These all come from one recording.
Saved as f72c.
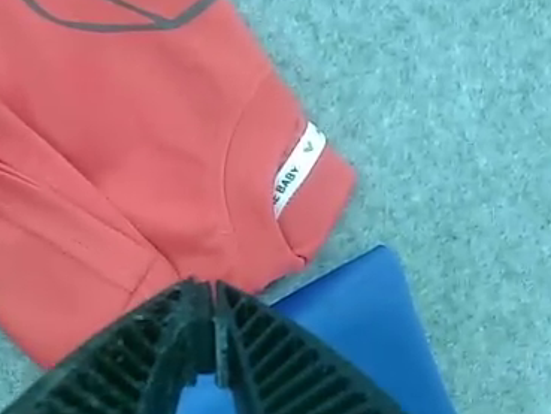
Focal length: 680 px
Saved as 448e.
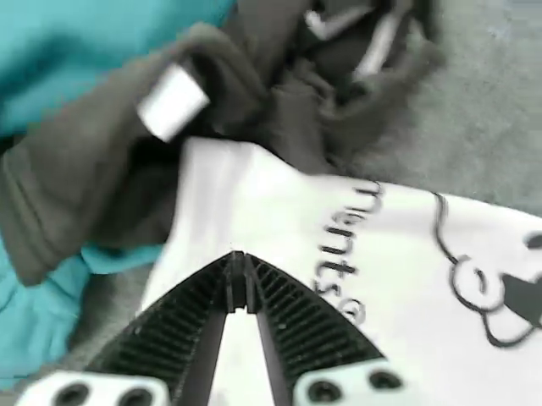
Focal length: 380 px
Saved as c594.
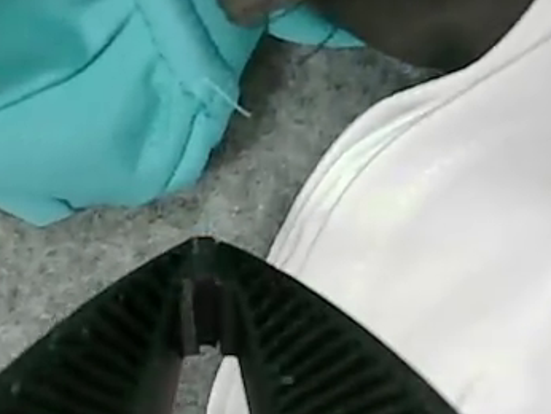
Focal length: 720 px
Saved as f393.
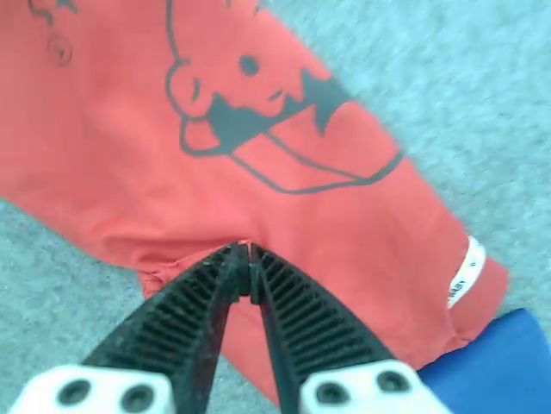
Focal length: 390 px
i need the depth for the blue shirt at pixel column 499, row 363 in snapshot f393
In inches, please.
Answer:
Estimated at 8.9 inches.
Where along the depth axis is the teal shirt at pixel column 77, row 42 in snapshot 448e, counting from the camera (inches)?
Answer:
About 4.6 inches.
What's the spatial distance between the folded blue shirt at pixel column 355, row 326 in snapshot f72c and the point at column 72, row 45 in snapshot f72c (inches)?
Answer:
Roughly 6.5 inches in a straight line.
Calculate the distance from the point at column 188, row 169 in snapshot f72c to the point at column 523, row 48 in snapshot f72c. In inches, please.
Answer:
My estimate is 7.0 inches.
